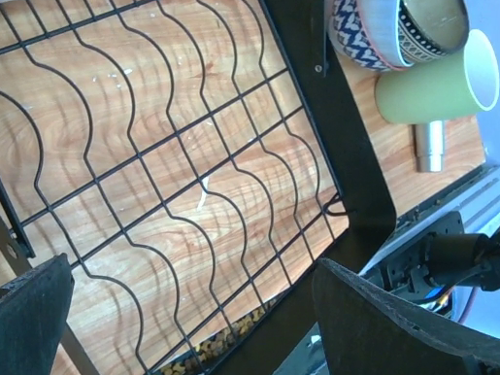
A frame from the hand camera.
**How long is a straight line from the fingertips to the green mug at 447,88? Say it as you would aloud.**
fifteen inches

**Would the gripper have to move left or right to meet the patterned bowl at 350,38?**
right

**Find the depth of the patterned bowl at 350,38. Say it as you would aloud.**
sixteen inches

